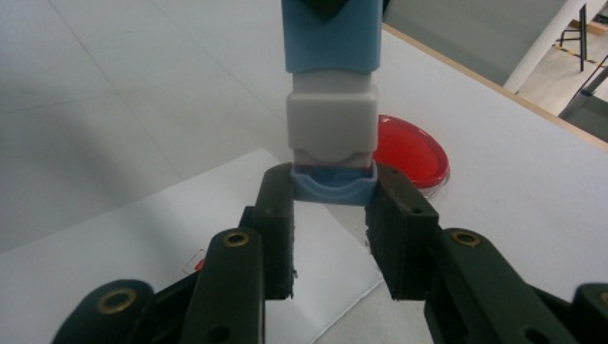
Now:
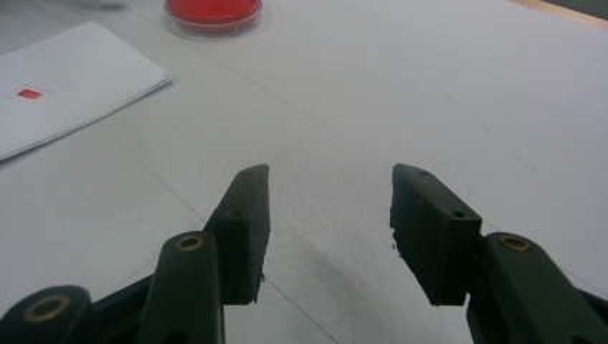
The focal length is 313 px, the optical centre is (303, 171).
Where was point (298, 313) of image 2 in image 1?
out of view
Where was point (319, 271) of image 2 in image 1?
out of view
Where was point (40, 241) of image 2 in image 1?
out of view
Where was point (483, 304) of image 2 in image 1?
on the gripper
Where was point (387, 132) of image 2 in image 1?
out of view
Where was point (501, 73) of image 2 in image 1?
out of view
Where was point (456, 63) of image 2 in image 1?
out of view
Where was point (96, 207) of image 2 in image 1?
out of view
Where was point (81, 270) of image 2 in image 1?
out of view
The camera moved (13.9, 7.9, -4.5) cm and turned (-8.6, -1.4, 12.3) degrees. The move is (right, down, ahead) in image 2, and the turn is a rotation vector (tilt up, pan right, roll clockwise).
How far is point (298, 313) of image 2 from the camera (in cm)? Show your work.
In image 1: out of view, so can't triangulate
Depth by eye: about 12.2 cm
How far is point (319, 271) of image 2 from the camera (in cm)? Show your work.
In image 1: out of view, so can't triangulate
Depth by eye: about 13.4 cm
